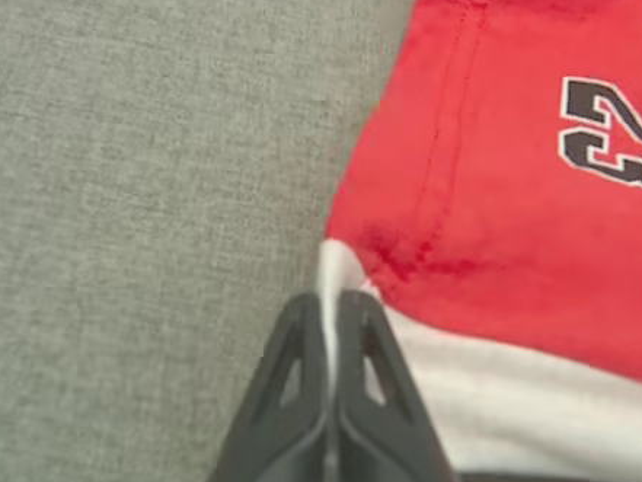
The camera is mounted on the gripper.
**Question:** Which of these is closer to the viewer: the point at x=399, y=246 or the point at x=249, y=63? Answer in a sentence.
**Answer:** The point at x=399, y=246 is closer to the camera.

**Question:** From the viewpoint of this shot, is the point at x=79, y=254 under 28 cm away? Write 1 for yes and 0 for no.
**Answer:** 1

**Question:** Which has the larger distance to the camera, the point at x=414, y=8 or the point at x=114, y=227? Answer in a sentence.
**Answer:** The point at x=414, y=8 sits farther back.

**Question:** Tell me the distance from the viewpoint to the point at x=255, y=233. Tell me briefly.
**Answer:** About 14.0 cm from the camera.

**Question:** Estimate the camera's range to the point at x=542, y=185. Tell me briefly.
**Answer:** 14.8 cm or so.

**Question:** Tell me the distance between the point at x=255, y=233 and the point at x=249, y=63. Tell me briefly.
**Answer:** approx 5.0 cm

